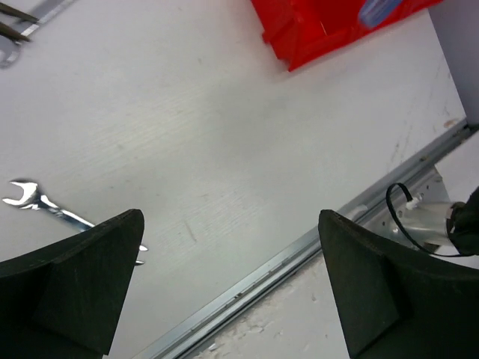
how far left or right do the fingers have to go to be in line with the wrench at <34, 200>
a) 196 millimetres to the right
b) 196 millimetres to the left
b
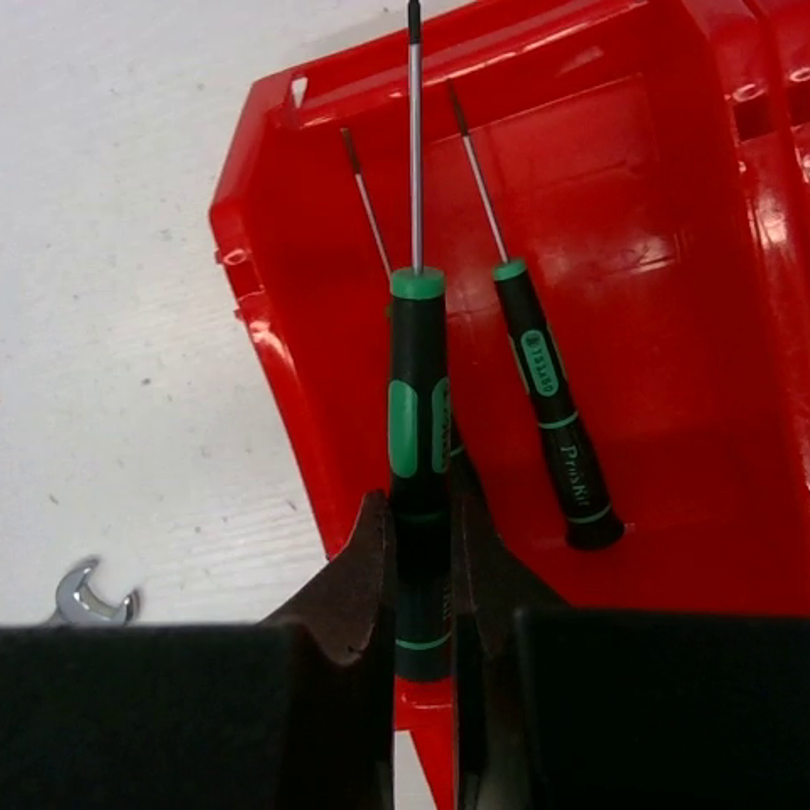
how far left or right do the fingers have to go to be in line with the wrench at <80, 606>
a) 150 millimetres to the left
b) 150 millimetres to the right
a
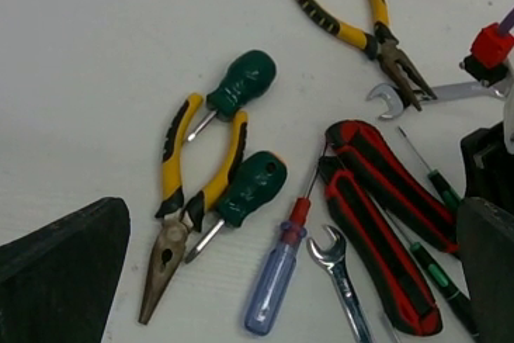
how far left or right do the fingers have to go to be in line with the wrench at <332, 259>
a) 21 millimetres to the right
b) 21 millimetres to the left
a
